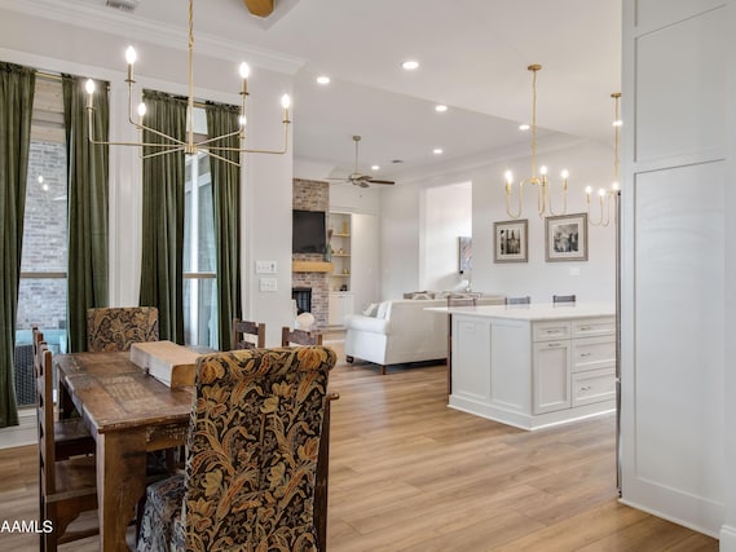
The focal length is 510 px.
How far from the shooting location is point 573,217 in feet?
25.4

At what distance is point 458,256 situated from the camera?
11.0m

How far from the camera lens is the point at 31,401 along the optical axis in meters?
3.53

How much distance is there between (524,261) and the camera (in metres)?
8.41

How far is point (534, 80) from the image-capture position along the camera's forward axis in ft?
16.5

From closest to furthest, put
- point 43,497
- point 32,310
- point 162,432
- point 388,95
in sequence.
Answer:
point 162,432, point 43,497, point 32,310, point 388,95

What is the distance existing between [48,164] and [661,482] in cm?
428

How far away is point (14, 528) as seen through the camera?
7.80ft

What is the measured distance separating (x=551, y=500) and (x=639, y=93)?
7.14ft

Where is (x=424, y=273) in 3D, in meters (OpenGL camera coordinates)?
(1.15, 0.05, -10.45)

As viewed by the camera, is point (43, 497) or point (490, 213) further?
point (490, 213)

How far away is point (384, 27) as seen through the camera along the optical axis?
389 cm

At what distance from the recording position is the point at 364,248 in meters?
11.4

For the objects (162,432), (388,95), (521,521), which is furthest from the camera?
(388,95)

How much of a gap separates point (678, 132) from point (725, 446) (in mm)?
1447

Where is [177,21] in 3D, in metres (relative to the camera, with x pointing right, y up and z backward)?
(-1.43, 1.91, -3.81)

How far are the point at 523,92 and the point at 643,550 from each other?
173 inches

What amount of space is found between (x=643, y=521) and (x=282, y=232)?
332cm

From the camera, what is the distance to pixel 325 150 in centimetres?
886

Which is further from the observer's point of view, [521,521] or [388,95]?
[388,95]

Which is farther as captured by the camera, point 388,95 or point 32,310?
point 388,95

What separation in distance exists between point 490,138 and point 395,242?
11.6 feet

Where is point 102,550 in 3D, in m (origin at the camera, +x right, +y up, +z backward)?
(-0.80, -0.83, -1.53)
